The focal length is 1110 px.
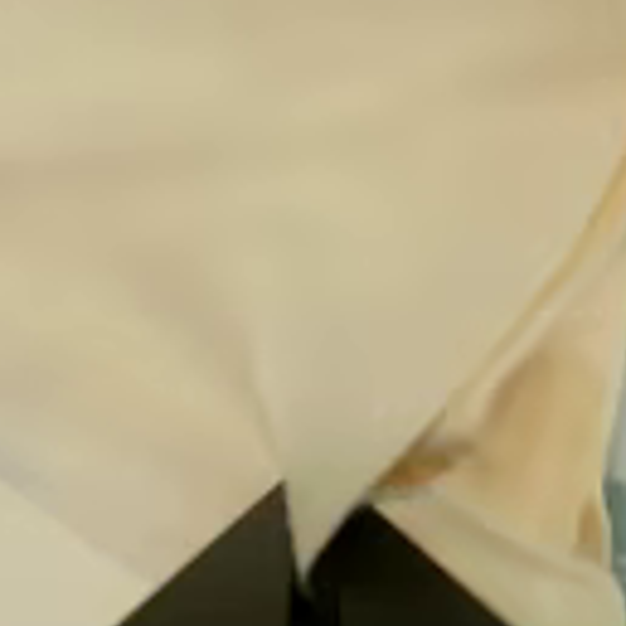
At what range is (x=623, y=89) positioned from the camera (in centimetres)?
19.9

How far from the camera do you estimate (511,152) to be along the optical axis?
21.1 centimetres

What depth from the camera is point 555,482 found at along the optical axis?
0.734 ft

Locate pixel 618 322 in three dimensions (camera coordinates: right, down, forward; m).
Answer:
(0.058, 0.002, 0.211)

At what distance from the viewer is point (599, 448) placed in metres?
0.222

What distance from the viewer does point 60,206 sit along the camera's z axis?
0.235m

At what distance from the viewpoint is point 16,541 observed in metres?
0.254

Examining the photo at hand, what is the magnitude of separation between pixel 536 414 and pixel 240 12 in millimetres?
99

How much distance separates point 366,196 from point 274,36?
3.7 cm

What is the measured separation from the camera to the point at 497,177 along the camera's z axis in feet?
0.698

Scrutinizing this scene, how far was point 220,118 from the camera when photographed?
22.5 cm

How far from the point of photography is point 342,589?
0.152m

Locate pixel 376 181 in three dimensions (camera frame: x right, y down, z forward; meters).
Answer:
(0.012, -0.026, 0.219)

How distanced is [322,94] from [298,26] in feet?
0.046

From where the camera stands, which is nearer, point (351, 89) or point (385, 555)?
point (385, 555)

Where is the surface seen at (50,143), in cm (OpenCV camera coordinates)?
(-5.5, -3.6, 23.2)

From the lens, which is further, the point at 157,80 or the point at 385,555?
the point at 157,80

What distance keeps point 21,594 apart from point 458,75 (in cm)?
15.1

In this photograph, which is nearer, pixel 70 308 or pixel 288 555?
pixel 288 555

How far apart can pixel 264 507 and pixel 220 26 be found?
0.099 metres

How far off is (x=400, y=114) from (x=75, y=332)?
0.085 metres
